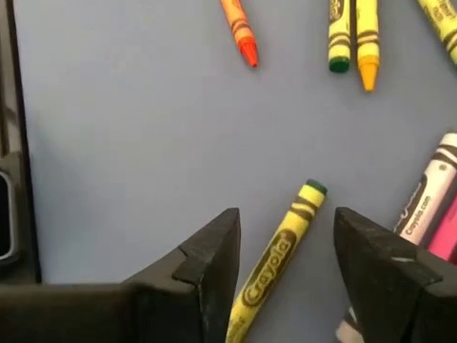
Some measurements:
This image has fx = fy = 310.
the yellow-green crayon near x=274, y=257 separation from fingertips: 0.013 m
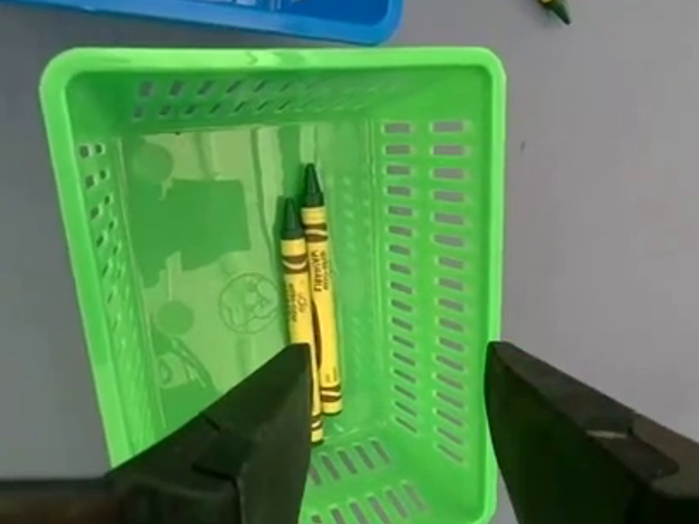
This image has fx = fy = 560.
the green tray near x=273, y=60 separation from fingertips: 0.074 m
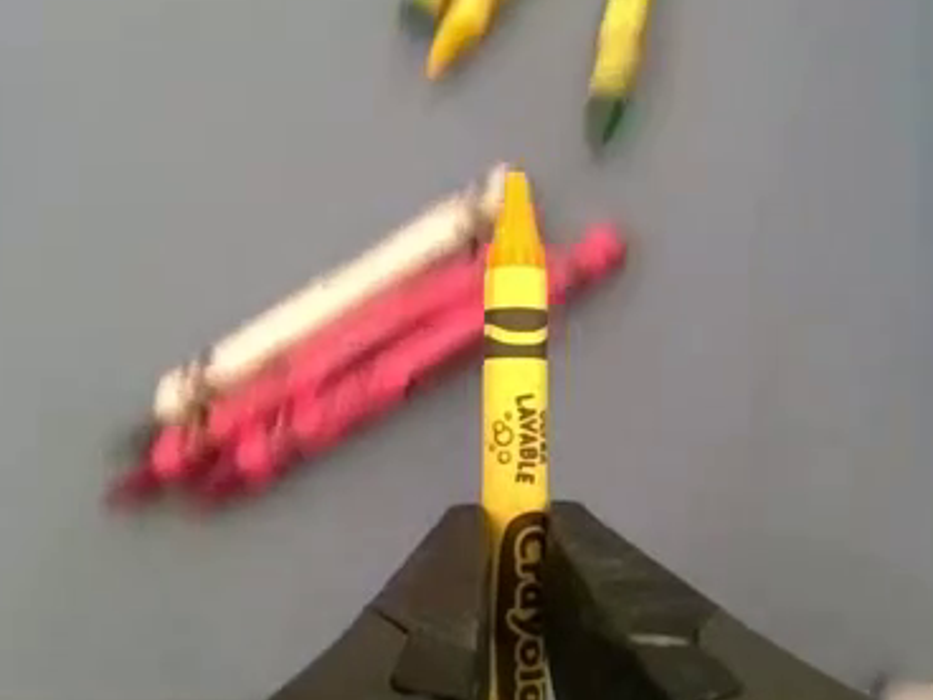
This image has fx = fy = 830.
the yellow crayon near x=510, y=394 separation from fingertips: 0.023 m
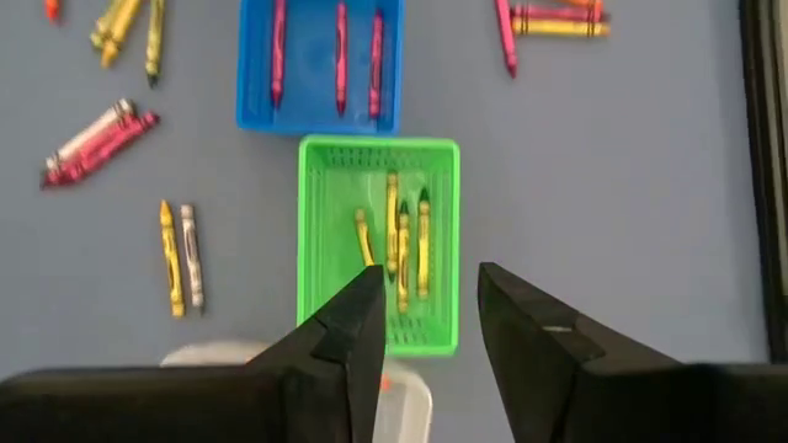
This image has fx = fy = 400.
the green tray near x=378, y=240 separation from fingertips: 0.225 m
